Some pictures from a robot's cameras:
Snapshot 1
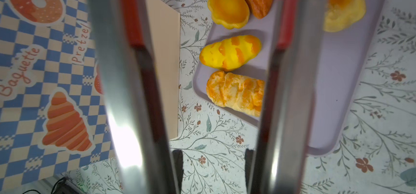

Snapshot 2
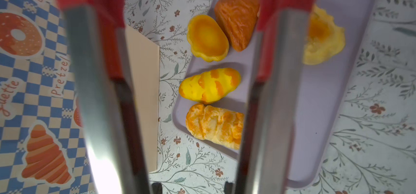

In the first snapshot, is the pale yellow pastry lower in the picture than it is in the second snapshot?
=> no
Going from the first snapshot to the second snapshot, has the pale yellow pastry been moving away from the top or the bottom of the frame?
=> the top
